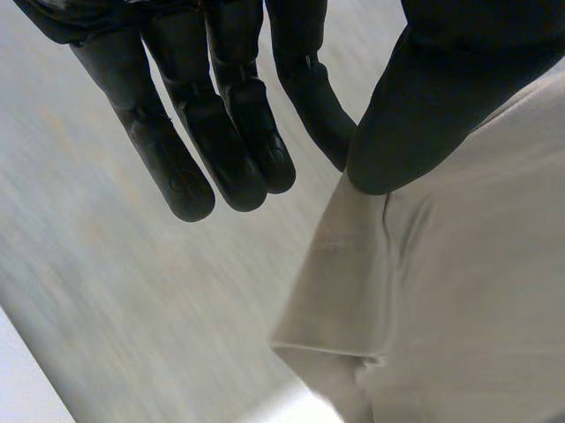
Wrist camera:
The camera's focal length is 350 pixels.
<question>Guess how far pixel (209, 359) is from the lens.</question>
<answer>0.586 metres</answer>
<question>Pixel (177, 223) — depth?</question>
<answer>0.597 metres</answer>
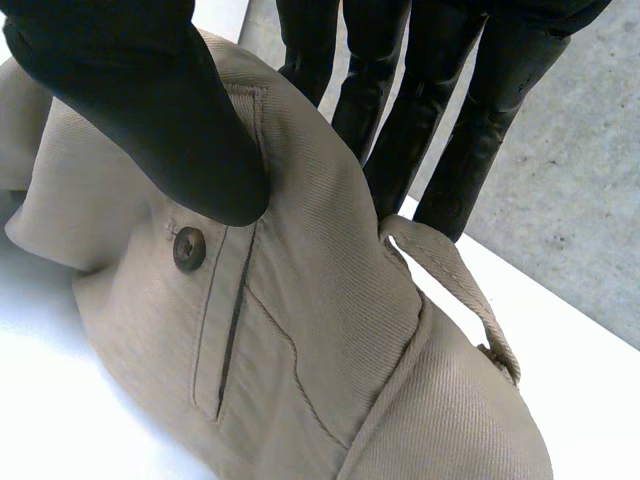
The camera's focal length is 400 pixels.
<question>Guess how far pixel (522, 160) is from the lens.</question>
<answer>0.609 metres</answer>
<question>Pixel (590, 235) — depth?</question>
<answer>0.573 metres</answer>
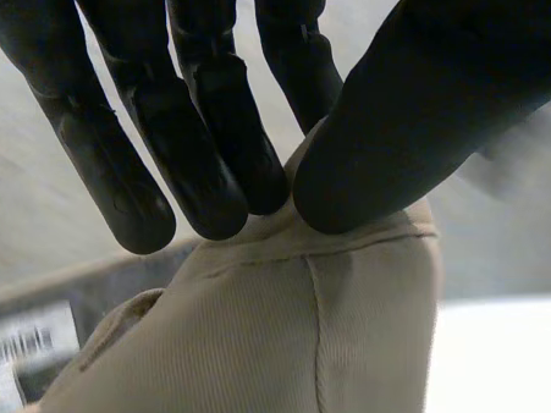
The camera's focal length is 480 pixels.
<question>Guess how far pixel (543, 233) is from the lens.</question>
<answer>1.079 metres</answer>
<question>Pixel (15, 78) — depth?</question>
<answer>0.600 metres</answer>
